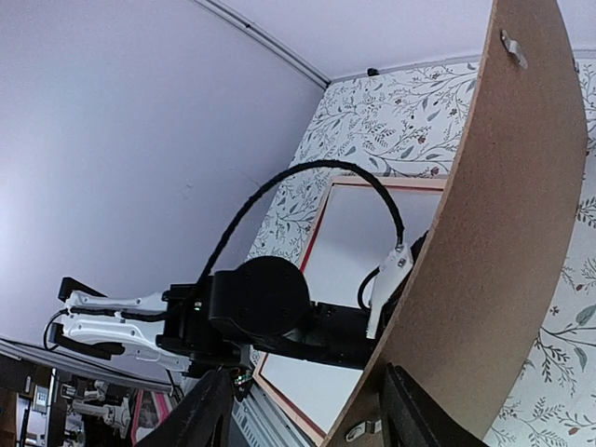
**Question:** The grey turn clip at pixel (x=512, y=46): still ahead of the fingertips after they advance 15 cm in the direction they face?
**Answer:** No.

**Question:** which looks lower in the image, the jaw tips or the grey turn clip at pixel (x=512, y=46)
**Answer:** The jaw tips are lower in the image.

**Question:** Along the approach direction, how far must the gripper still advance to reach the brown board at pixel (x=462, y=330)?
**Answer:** 3.3 cm in the pointing direction.

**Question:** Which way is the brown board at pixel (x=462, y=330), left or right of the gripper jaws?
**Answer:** I'm going with right.

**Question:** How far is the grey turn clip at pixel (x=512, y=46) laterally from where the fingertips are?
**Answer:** It's 10.3 cm right.

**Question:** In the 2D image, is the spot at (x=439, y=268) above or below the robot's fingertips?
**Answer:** In the 2D image, the spot at (x=439, y=268) is above the robot's fingertips.

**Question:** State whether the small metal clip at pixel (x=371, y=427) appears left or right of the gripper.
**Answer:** I'm going with right.

